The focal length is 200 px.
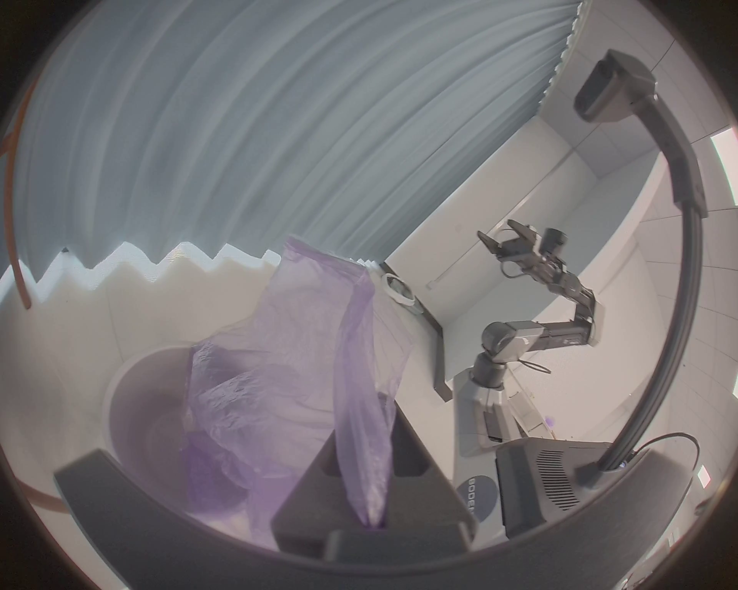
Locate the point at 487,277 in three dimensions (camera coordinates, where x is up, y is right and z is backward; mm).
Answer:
(204, 1290, -1969)

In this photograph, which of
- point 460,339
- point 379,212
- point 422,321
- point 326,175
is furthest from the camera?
point 422,321

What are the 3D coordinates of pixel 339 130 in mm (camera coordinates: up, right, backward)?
(550, -96, -538)

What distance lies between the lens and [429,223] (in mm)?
2021

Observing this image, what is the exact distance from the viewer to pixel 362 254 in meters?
1.661

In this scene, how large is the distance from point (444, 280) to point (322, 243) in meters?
1.522

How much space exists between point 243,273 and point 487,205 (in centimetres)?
221.9

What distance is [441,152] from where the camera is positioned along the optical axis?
40.06 inches

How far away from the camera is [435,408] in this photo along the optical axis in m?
1.080

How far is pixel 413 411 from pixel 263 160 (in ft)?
3.920

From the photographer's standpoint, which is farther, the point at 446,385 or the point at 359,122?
the point at 446,385

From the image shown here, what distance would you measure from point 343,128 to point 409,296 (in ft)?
5.516

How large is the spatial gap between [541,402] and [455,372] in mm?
1641

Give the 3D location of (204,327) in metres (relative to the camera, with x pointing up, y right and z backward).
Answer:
(-0.088, -0.457, -0.453)

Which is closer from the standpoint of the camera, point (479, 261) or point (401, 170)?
point (401, 170)

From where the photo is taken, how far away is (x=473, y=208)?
6.034 feet

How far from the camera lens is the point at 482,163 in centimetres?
165.7

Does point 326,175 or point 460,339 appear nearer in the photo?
point 326,175

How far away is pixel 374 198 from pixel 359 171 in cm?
26.8

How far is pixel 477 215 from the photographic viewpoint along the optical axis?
1847 mm

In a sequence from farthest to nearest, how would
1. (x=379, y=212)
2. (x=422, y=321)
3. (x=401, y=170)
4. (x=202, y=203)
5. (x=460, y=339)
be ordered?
(x=422, y=321), (x=460, y=339), (x=379, y=212), (x=401, y=170), (x=202, y=203)

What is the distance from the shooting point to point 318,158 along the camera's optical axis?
1.942 ft

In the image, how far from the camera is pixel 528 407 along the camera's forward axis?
1.739 meters
